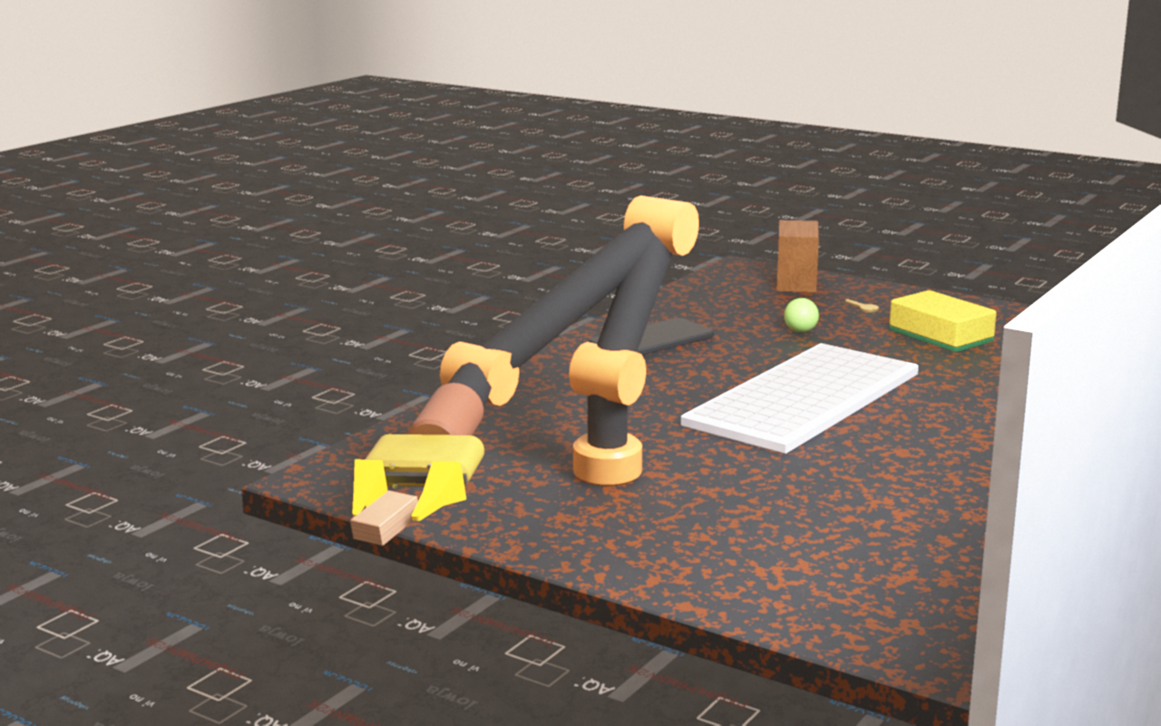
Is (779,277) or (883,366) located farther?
(779,277)

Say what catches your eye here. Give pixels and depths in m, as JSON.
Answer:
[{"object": "block", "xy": [384, 517], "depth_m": 1.276}, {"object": "sponge", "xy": [942, 320], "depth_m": 1.942}]

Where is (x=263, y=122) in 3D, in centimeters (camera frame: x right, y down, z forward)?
(-137.5, -104.0, 687.8)

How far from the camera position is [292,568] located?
2867 millimetres

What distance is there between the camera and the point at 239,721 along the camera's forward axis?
94.02 inches

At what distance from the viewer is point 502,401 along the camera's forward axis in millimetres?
1525

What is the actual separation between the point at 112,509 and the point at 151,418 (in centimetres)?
48.9

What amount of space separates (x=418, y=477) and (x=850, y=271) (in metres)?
3.464

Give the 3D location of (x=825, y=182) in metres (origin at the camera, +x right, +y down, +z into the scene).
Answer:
(0.890, -0.653, 5.755)

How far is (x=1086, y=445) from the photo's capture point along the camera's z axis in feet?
4.049

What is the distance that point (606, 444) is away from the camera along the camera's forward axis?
5.110 ft

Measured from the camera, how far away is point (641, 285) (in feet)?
5.102

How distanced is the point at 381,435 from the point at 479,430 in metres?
0.104

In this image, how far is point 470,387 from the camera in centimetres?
146.9

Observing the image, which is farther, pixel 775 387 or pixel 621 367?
pixel 775 387

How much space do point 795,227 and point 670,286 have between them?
0.190 metres

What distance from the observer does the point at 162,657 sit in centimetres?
257.0

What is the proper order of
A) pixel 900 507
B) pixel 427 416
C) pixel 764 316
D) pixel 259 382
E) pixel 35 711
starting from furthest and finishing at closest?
pixel 259 382 > pixel 35 711 > pixel 764 316 > pixel 900 507 > pixel 427 416
